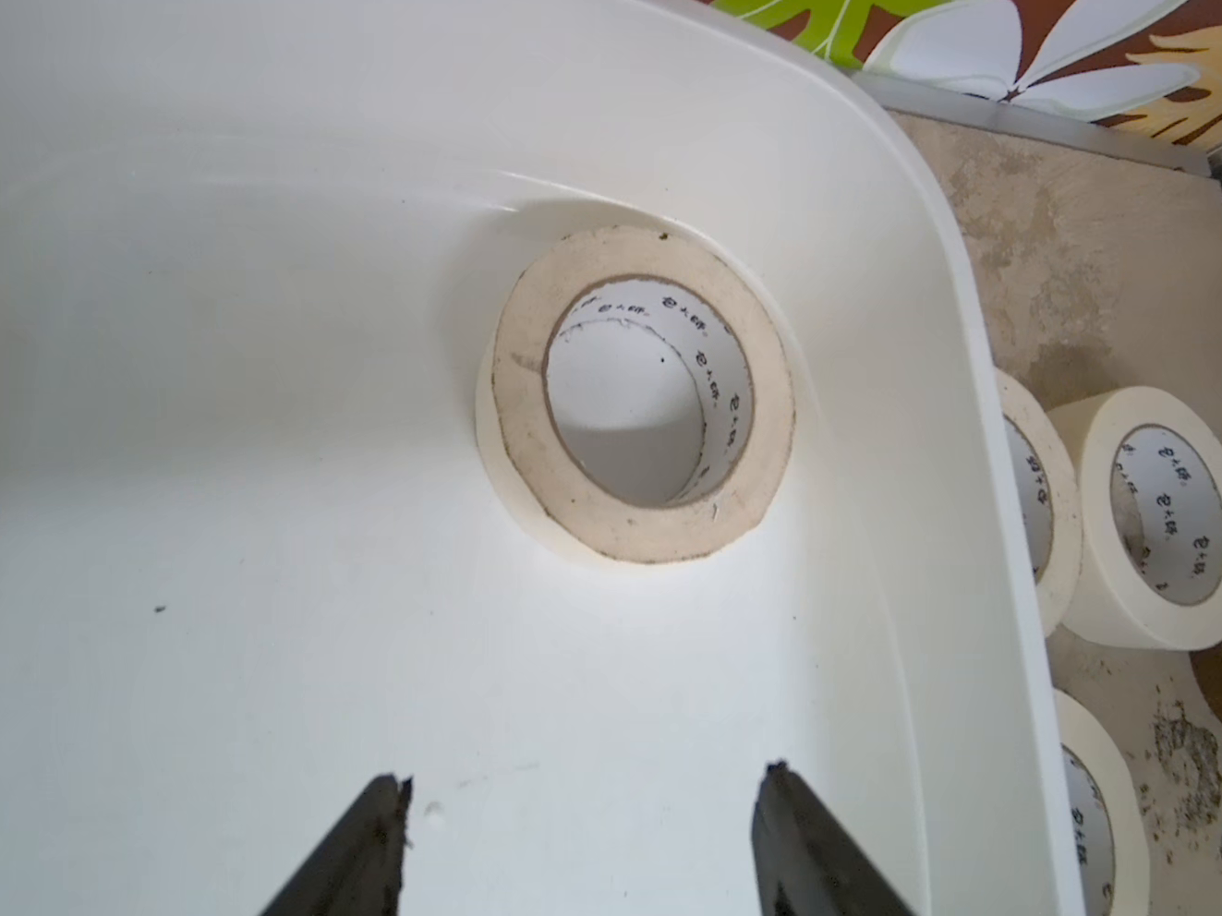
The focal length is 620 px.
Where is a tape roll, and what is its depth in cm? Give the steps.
Location: (1182, 586)
Edge pixels: (1144, 387), (1162, 649)
Apparent span = sqrt((1162 - 1144)^2 + (649 - 387)^2) = 263 px
Physical span ≈ 11.7 cm
Depth = focal length * physical span / apparent span = 620 * 11.7 / 263 = 27.6 cm
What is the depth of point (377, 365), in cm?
22.6
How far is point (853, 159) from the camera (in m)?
0.212
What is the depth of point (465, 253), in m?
0.244
